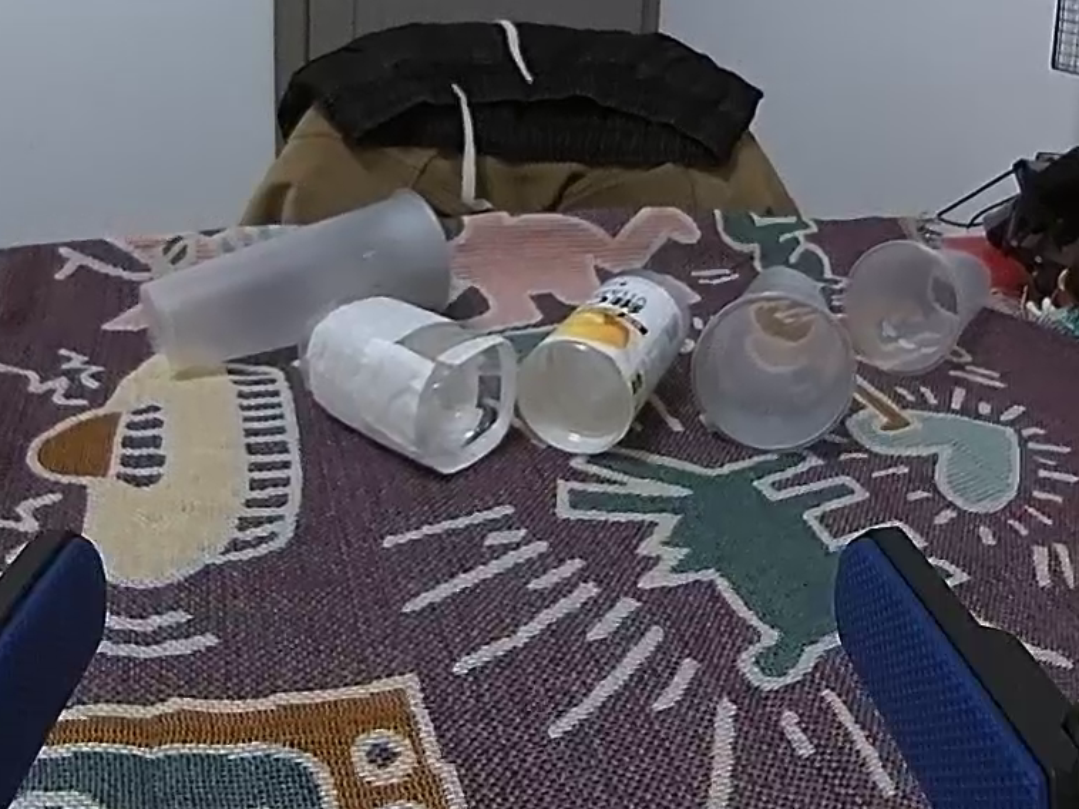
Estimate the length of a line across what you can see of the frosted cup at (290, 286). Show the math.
Real size ≈ 19.1 cm
Edge pixels: (150, 325), (448, 243)
Size in pixels = √((448 - 150)² + (325 - 243)²) = 309 px
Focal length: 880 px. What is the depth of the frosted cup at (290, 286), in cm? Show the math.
Distance from the camera = focal length · real size / size in pixels = 880 · 19.1 / 309 = 54.4 cm
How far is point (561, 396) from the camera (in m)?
0.436
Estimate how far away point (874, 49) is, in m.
1.306
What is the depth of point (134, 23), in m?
1.666
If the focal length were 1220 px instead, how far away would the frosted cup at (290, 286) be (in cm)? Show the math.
Distance from the camera = focal length · real size / size in pixels = 1220 · 19.1 / 309 = 75.4 cm
